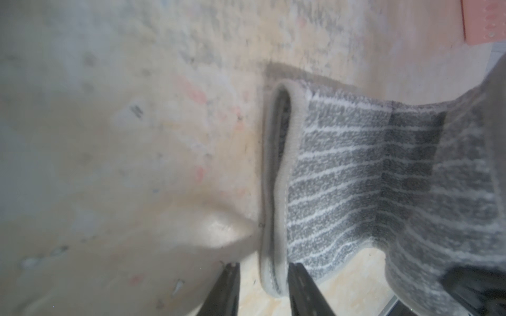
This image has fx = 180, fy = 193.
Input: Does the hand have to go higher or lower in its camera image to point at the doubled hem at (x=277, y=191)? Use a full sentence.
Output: The gripper, to aim squarely at the doubled hem at (x=277, y=191), must move in the image up.
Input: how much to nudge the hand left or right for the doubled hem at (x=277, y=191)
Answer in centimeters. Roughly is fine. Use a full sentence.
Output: Laterally, the doubled hem at (x=277, y=191) lies away from the gripper tips by 1 centimetre to the right.
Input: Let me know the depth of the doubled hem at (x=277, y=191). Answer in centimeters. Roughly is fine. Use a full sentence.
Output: The depth at the doubled hem at (x=277, y=191) is 9 centimetres.
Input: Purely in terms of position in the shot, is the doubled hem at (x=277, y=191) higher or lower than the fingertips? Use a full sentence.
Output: In the shot, the doubled hem at (x=277, y=191) appears higher than the fingertips.
